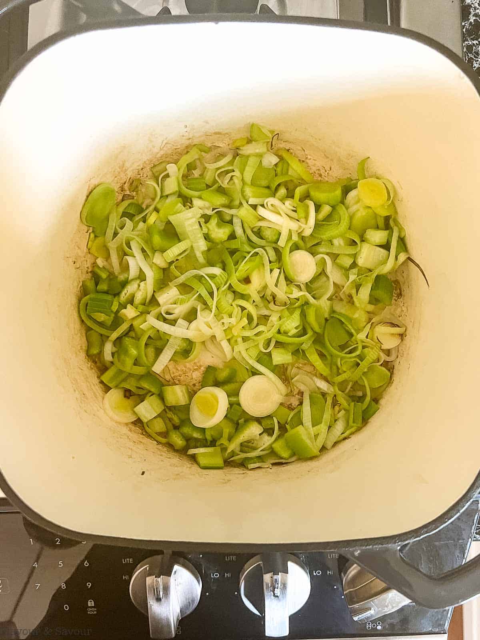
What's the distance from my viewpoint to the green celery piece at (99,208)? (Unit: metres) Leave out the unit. 0.452
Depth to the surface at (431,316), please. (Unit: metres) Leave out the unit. 0.433
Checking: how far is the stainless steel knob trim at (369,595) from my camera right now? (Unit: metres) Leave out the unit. 0.400
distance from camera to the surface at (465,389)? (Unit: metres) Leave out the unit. 0.392
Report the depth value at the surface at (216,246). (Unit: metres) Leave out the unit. 0.461
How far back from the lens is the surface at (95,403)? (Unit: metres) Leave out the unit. 0.445
